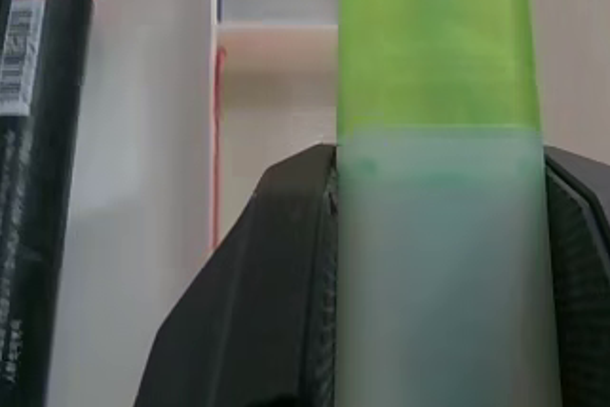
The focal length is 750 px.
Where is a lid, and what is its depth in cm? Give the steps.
Pixel: (436, 19)
Opposite edges: (338, 19), (528, 12)
Apparent span = sqrt((528 - 338)**2 + (19 - 12)**2) = 190 px
Real span ~ 2.4 cm
Distance = focal length * real span / apparent span = 750 * 2.4 / 190 = 9.5 cm
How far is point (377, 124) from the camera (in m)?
0.090
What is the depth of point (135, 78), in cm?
16.2
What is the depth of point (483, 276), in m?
0.083
